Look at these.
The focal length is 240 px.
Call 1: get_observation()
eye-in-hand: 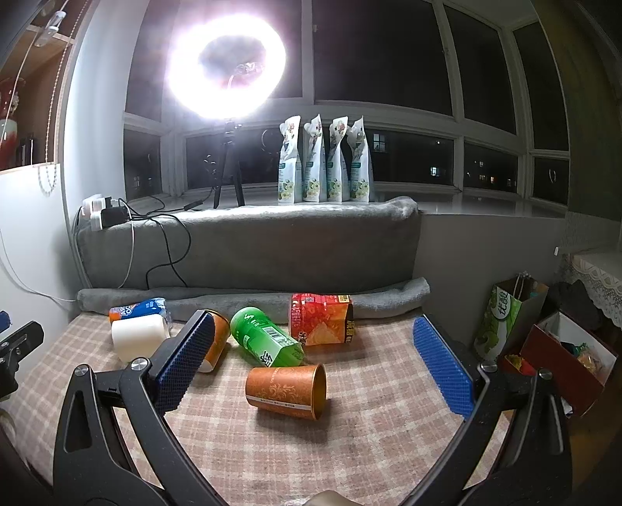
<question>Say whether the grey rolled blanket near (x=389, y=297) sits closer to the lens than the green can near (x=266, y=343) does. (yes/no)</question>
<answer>no</answer>
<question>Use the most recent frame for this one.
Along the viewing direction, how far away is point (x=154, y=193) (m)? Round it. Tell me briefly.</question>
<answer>1.01m.</answer>
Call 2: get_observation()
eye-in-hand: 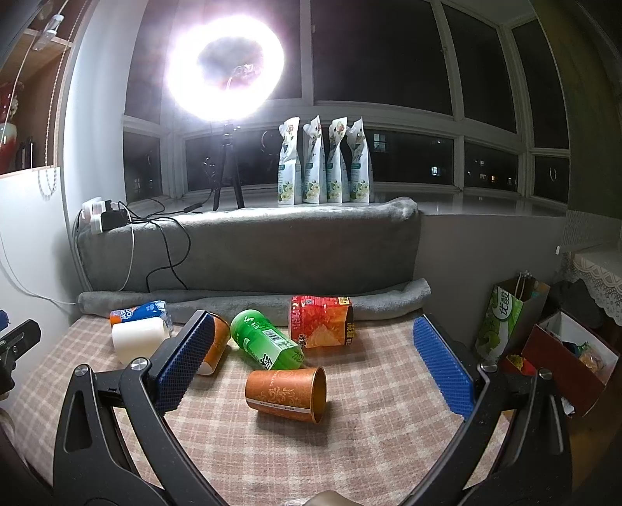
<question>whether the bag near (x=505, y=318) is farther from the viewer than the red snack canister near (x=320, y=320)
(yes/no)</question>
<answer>yes</answer>
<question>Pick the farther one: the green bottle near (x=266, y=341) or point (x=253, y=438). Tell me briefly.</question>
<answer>The green bottle near (x=266, y=341) is more distant.</answer>
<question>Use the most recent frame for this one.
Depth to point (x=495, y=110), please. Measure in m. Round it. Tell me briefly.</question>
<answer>Around 1.08m.</answer>
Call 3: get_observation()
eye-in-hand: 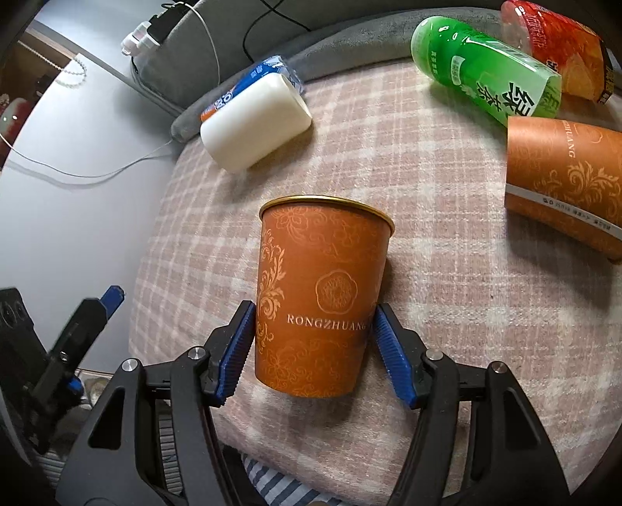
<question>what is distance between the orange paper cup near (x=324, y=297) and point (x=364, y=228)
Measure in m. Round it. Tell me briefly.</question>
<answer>0.03m or so.</answer>
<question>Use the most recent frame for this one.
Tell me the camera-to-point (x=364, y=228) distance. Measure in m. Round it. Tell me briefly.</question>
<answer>It's 0.10m away.</answer>
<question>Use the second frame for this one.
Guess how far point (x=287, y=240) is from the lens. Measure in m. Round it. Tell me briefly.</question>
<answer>Its depth is about 0.44m.</answer>
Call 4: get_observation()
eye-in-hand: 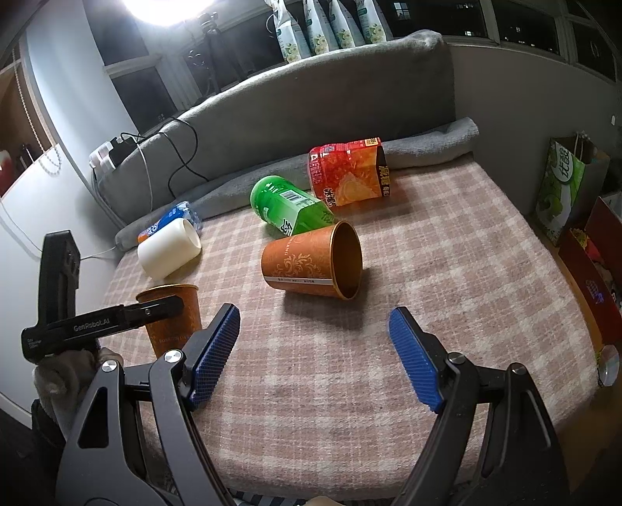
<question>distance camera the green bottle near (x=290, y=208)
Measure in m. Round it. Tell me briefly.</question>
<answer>0.27m.</answer>
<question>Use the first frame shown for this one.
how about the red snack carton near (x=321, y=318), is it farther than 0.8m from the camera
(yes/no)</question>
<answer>no</answer>
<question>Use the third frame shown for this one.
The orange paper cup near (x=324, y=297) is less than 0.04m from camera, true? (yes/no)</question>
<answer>no</answer>
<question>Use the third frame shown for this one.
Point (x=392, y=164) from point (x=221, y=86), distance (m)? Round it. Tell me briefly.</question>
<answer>It comes to 0.32m.</answer>
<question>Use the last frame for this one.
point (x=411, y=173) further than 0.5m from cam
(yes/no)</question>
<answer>no</answer>
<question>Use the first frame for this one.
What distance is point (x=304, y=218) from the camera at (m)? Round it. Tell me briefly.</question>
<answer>Maybe 0.44m.</answer>
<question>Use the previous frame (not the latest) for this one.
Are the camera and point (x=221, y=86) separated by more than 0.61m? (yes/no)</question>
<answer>no</answer>
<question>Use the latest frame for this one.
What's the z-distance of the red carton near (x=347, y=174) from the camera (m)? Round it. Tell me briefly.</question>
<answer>Somewhere near 0.27m.</answer>
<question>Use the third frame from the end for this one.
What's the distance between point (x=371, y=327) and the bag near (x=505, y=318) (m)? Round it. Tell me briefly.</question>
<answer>Approximately 0.41m.</answer>
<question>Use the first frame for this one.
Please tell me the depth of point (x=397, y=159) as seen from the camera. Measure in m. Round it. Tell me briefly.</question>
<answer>Looks like 1.20m.</answer>
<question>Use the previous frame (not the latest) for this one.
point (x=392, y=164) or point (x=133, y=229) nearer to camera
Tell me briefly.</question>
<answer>Point (x=392, y=164), I think.</answer>
